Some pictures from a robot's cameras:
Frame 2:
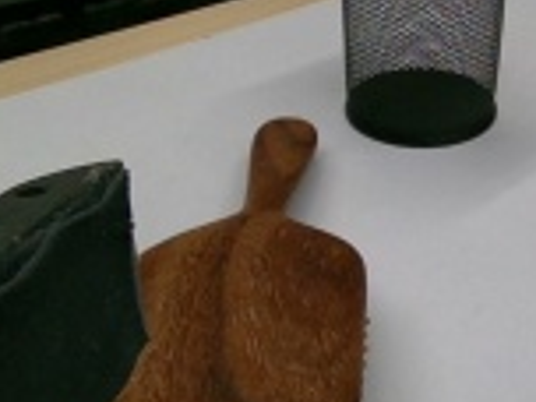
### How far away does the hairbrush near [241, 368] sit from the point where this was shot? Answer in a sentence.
I'd estimate 20.6 cm.

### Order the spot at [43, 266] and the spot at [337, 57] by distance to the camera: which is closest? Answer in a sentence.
The spot at [43, 266] is closest.

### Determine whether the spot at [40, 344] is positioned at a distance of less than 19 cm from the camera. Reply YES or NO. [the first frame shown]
YES

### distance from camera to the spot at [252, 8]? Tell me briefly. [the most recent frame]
Approximately 62.0 cm.

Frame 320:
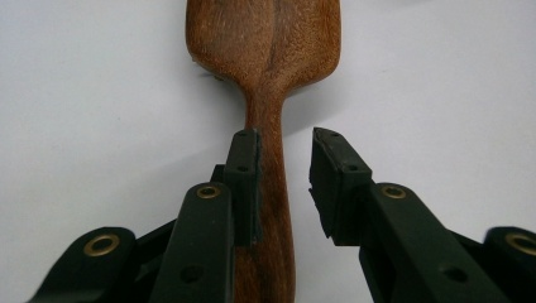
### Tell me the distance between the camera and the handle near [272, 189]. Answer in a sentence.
The camera is 10.5 cm from the handle near [272, 189].

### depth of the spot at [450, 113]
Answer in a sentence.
The camera is 18.1 cm from the spot at [450, 113].

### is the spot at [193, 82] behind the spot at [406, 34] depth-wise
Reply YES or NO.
NO

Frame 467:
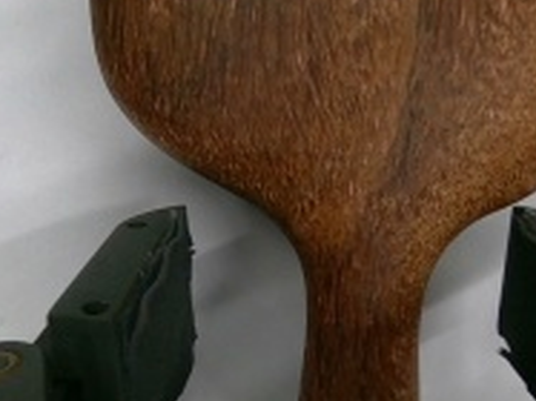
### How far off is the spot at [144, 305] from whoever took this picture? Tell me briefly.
Roughly 7.7 cm from the viewpoint.

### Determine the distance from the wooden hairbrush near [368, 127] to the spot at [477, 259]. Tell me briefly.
About 5.0 cm, straight-line.

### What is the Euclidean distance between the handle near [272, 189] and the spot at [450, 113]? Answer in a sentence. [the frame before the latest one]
It comes to 14.7 cm.

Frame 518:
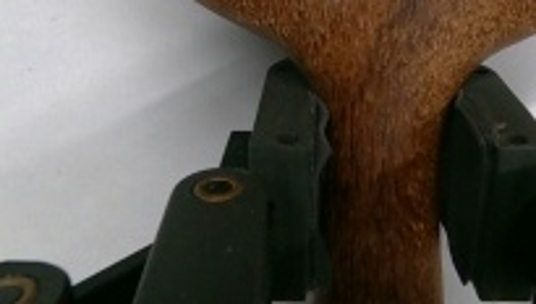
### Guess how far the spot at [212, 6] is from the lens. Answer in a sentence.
The spot at [212, 6] sits about 7.8 cm away.

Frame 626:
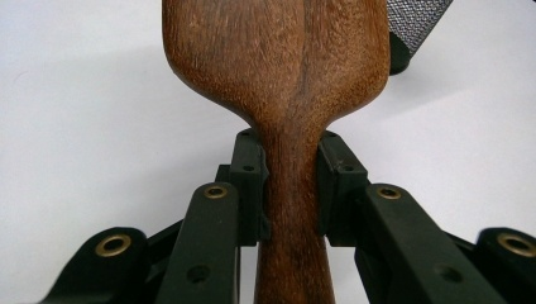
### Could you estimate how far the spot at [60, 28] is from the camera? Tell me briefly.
24.9 cm from the camera.

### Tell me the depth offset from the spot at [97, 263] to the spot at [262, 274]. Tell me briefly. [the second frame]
Around 5.0 cm deeper.

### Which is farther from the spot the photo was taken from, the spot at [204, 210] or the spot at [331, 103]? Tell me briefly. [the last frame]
The spot at [331, 103].

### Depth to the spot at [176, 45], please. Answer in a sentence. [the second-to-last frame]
The depth is 11.2 cm.

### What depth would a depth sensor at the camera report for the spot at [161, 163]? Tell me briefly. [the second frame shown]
About 14.1 cm.

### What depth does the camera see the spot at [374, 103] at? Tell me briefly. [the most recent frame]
25.7 cm.

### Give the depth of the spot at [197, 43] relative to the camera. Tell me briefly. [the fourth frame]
About 11.2 cm.

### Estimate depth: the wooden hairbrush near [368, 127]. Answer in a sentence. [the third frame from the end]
That's 8.4 cm.

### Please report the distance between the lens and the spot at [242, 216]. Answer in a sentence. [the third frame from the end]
It's 11.8 cm away.

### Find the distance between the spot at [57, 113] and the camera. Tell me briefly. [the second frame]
Roughly 14.3 cm from the viewpoint.

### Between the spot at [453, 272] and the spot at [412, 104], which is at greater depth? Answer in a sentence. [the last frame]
That would be the spot at [412, 104].

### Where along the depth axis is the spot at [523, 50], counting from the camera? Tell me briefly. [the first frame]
Depth: 47.5 cm.

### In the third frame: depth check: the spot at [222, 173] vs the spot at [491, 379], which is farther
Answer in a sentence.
The spot at [491, 379] is the farther one.

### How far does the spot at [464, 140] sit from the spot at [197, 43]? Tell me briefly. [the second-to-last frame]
About 5.9 cm, straight-line.

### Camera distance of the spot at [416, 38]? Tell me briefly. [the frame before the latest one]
Maybe 7.2 cm.

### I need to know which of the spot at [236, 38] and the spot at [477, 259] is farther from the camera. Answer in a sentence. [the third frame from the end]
The spot at [477, 259] is further.

